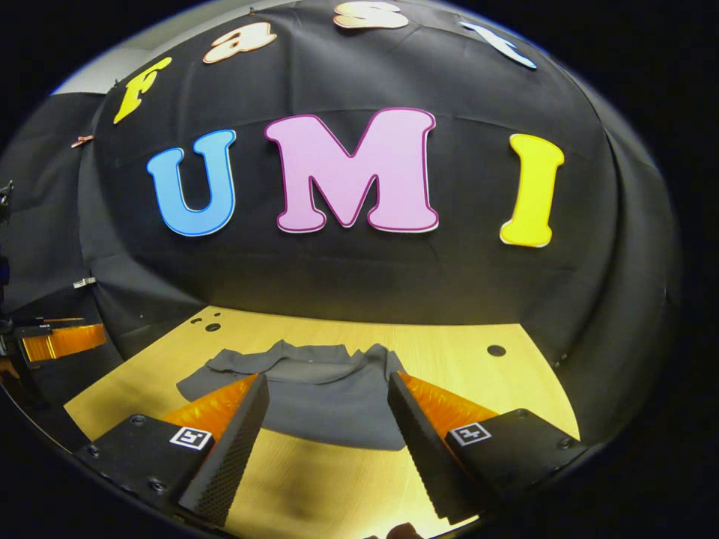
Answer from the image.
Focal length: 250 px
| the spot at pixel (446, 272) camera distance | 56.1 cm |
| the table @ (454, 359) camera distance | 50.8 cm |
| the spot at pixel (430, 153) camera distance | 42.4 cm |
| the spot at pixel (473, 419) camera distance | 8.2 cm |
